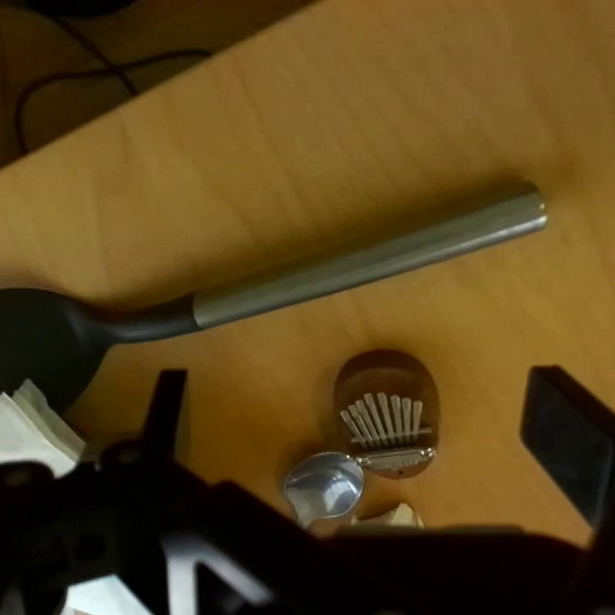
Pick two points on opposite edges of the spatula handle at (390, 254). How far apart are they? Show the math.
Physical size ≈ 15.6 cm
Endpoints: (194, 315), (544, 207)
Apparent size = √((544 − 194)² + (315 − 207)²) = 366 px
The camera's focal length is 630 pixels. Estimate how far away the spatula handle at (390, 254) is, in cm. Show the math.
Depth = focal length × physical size ÷ apparent size = 630 × 15.6 ÷ 366 = 26.9 cm
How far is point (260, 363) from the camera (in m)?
0.333
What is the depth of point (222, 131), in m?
0.286
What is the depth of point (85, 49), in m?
1.043
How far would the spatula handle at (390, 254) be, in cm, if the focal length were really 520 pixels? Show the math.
Depth = focal length × physical size ÷ apparent size = 520 × 15.6 ÷ 366 = 22.2 cm
